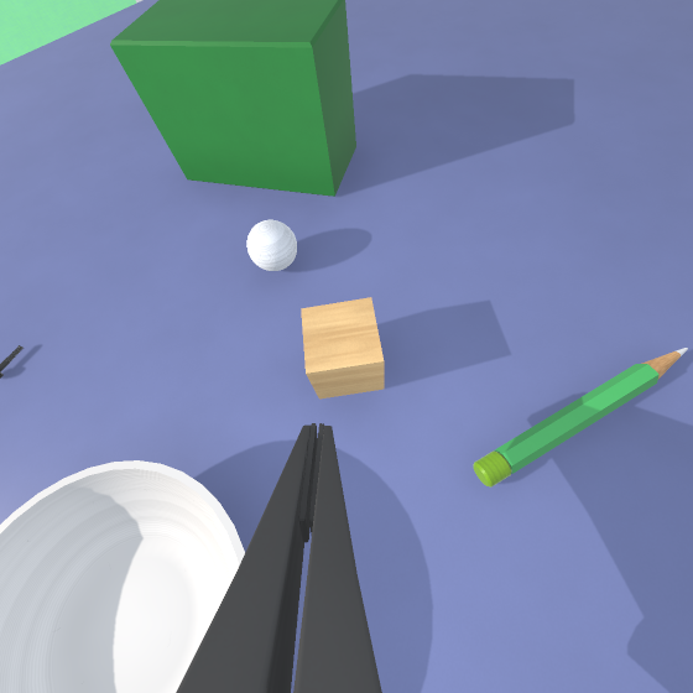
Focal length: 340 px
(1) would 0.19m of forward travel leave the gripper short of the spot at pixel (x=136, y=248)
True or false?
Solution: False
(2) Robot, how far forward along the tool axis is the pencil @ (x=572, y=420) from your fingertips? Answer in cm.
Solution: Close to 2.7cm.
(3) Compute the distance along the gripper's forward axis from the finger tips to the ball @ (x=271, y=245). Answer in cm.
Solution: Roughly 11.1cm ahead of the tips.
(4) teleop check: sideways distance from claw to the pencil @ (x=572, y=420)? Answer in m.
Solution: Looks like 0.101m right.
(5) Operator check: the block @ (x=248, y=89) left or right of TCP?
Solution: Left!
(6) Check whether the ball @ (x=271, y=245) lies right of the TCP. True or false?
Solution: False
